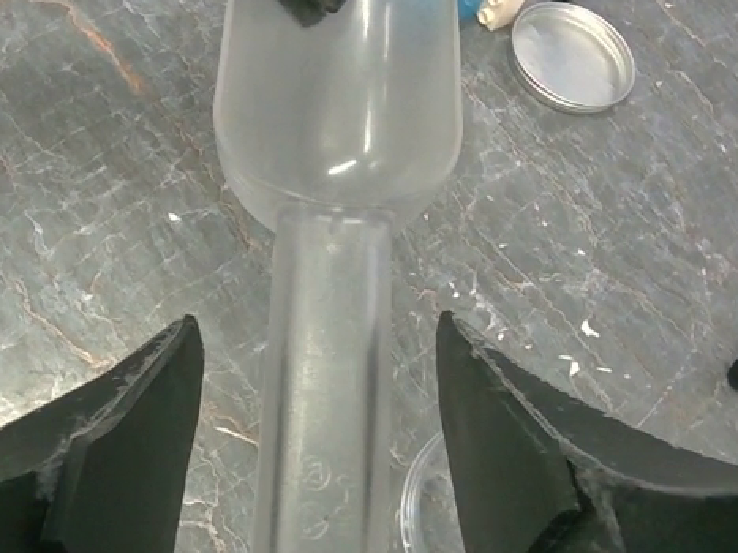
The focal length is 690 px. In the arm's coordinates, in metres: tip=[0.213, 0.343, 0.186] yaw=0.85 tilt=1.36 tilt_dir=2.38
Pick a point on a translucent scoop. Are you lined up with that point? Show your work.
Translucent scoop: at (335, 111)
Going straight down, the gripper lands at: (318, 331)
Offset right in the picture ≈ 0.004 m
Offset up in the picture ≈ 0.061 m
Picture right, in the arm's axes = (cos(yaw), sin(yaw)) = (cos(0.85), sin(0.85)) = (0.660, 0.751)
Picture up, in the arm's axes = (-sin(yaw), cos(yaw)) = (-0.751, 0.660)
Move = offset right × picture right + offset up × picture up = 0.004 × (0.660, 0.751) + 0.061 × (-0.751, 0.660) = (-0.043, 0.043) m
Goal = tip + move = (0.213, 0.343) + (-0.043, 0.043) = (0.170, 0.386) m
Length of the move = √((-0.043)² + 0.043²) = 0.061 m
Lined up (within 0.02 m)? 0.061 ≥ 0.02, so no
